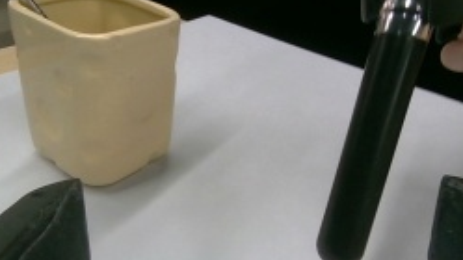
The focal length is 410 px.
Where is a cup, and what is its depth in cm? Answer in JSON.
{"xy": [97, 51], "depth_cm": 21.5}
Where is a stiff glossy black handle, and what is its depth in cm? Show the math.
Pixel: (393, 65)
Edges: (344, 143), (391, 157)
Size in the image = √((391 − 344)² + (157 − 143)²) = 49 px
True size ≈ 1.5 cm
Distance from the camera = focal length × true size / size in the image = 410 × 1.5 / 49 = 12.6 cm
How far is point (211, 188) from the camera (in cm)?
29.6
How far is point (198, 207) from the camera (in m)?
0.278
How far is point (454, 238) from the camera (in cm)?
8.4
